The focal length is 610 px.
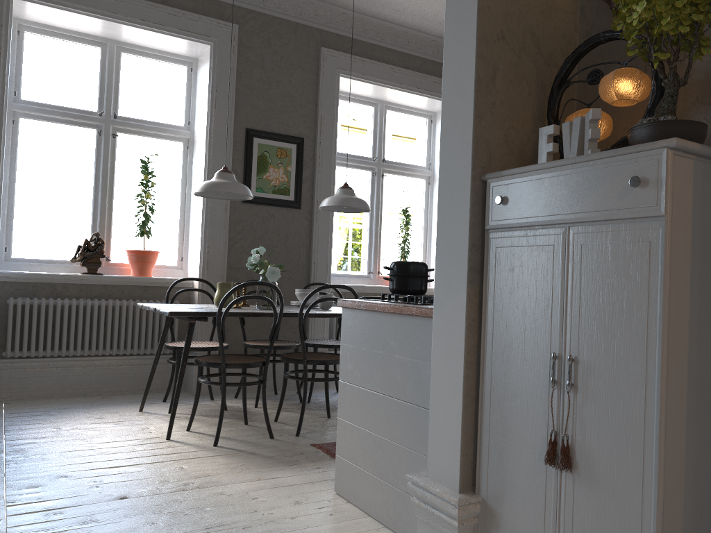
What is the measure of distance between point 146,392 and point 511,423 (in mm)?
3067

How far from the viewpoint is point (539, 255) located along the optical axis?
1.74m

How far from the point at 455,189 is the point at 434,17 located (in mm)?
3955

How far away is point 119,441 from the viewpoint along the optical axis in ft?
11.1

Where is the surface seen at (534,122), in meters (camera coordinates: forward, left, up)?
(2.08, -0.51, 0.49)

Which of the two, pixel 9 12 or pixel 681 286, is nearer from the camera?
pixel 681 286

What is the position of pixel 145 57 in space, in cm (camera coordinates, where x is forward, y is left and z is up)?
(501, 193, 171)

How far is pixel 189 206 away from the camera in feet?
17.0

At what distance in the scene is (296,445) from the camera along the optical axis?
3449mm

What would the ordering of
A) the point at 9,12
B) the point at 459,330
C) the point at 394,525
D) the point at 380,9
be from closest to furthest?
the point at 459,330, the point at 394,525, the point at 9,12, the point at 380,9

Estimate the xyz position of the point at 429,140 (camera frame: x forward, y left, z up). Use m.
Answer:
(6.51, -0.50, 1.33)

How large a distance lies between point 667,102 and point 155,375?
4321mm

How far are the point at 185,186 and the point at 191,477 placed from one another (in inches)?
117

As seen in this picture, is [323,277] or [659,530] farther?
[323,277]

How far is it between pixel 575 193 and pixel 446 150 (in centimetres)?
56

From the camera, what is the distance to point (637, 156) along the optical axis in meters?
1.47

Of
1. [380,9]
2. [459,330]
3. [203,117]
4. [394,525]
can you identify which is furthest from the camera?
[380,9]

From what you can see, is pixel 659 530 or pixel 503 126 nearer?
pixel 659 530

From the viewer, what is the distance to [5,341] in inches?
171

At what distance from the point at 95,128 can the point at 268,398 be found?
2506 mm

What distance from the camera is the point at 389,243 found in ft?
34.4

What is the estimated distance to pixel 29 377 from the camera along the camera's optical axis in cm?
441

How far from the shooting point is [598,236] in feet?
5.15
